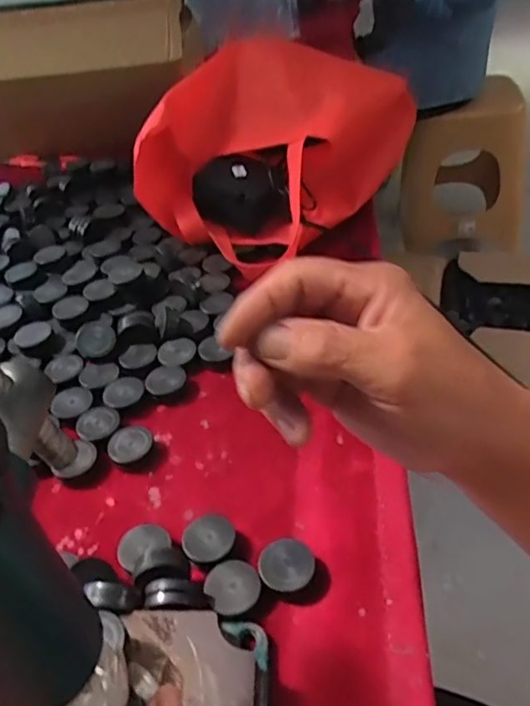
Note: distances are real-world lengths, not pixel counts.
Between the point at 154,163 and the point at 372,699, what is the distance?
502 millimetres

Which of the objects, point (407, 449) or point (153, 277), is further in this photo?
point (153, 277)

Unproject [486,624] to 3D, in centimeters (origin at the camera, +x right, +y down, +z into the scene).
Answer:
(35.6, 43.5, 96.7)

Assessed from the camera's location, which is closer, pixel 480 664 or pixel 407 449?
pixel 407 449

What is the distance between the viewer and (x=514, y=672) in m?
0.945

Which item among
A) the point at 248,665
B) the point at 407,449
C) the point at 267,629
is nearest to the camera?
the point at 407,449

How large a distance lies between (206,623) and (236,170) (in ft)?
1.512

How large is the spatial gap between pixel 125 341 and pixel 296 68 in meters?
0.371

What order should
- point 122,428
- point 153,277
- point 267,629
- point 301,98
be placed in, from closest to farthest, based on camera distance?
point 267,629
point 122,428
point 153,277
point 301,98

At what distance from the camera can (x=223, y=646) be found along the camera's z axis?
0.307m

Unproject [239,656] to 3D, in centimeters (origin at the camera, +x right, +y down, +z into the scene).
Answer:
(-1.3, 15.2, 30.3)

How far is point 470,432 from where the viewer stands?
247mm

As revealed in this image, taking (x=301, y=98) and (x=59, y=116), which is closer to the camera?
(x=301, y=98)

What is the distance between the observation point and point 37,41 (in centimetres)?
86.2

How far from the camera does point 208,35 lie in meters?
1.267

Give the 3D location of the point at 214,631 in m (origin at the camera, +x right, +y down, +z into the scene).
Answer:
(-0.026, 0.145, 0.313)

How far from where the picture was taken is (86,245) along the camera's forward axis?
0.657 m

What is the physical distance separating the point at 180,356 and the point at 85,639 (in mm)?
299

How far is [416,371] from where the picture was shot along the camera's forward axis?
0.233 metres

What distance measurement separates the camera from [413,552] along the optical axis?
1.189 ft

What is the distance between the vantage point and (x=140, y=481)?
42.6 cm

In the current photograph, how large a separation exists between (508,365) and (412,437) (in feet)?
3.297

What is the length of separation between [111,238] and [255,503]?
36.7 centimetres
